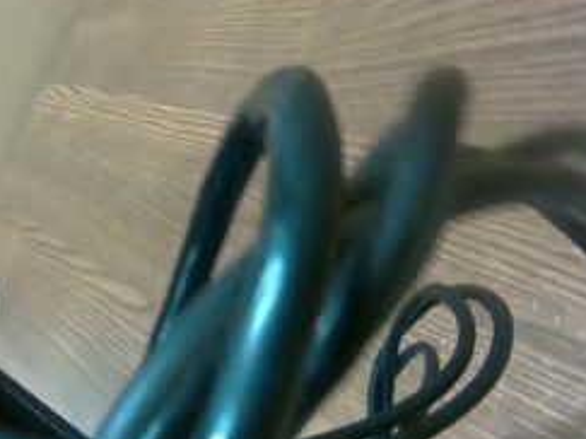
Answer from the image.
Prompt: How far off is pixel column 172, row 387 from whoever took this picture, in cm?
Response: 6.7 cm

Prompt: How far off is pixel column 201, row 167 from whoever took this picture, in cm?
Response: 63.7 cm

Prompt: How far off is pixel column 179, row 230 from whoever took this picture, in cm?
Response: 62.2 cm

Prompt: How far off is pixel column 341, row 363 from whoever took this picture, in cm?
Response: 7.6 cm

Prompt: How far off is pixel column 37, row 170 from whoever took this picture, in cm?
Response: 87.0 cm

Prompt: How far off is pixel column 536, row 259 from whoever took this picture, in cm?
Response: 40.6 cm

